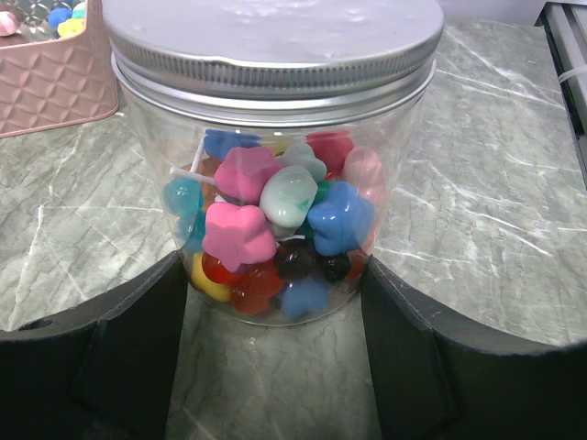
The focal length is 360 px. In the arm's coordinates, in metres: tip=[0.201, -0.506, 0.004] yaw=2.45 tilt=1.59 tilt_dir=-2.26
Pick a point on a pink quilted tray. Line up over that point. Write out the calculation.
Pink quilted tray: pixel (50, 73)
Where the gripper would land: (277, 265)
Error right in the image ≈ -0.132 m
Error up in the image ≈ 0.109 m
Image right, in the arm's axes = (cos(yaw), sin(yaw)) = (cos(2.45), sin(2.45)) = (-0.770, 0.638)
Image up, in the arm's axes = (-sin(yaw), cos(yaw)) = (-0.638, -0.770)
Move = error right · image right + error up · image up = -0.132 · (-0.770, 0.638) + 0.109 · (-0.638, -0.770) = (0.032, -0.168) m
Target = tip + move = (0.201, -0.506) + (0.032, -0.168) = (0.233, -0.674) m
Distance to move = √(0.032² + (-0.168)²) = 0.171 m
Lined up to begin with (within 0.02 m)? 0.171 ≥ 0.02, so no
